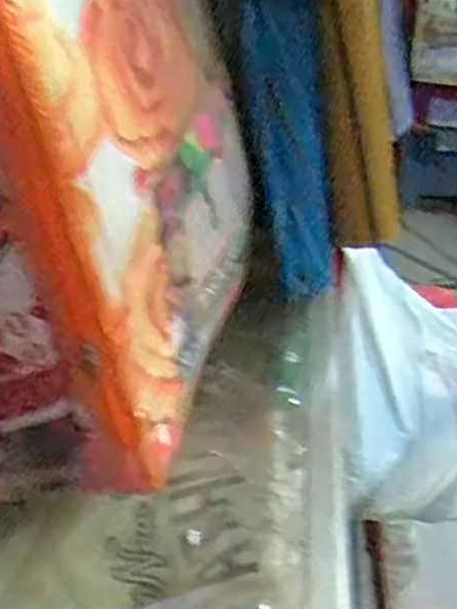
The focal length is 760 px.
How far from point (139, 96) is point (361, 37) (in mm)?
307

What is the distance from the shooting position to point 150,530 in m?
0.725

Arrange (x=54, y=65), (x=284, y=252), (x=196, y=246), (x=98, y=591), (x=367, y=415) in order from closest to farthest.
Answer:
1. (x=54, y=65)
2. (x=196, y=246)
3. (x=98, y=591)
4. (x=284, y=252)
5. (x=367, y=415)

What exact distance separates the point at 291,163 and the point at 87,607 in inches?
17.95

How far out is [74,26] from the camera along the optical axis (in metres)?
0.440

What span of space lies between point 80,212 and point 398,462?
0.725 m

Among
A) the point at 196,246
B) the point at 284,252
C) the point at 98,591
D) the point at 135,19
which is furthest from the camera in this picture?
the point at 284,252

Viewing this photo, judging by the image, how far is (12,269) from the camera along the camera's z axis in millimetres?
491

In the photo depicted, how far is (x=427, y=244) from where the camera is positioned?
9.426 feet

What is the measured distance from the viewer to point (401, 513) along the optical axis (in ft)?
3.598

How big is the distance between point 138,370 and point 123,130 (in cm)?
17.1

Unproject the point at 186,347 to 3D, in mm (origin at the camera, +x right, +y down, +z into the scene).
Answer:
(-33, 34, 603)

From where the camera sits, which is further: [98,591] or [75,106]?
[98,591]

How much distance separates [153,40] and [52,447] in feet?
1.021

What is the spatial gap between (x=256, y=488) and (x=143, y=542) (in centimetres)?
11.5

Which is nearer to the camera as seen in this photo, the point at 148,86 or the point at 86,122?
the point at 86,122

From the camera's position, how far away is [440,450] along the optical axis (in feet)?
3.679

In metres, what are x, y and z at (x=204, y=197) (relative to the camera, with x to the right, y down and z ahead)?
(-0.019, -0.087, 0.609)

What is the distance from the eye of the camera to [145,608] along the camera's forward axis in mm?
703

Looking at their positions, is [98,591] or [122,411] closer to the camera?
[122,411]

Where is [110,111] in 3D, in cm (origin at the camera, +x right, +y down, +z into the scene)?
(-7.4, -12.1, 47.4)

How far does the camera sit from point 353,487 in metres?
1.004

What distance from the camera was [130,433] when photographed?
1.851 ft
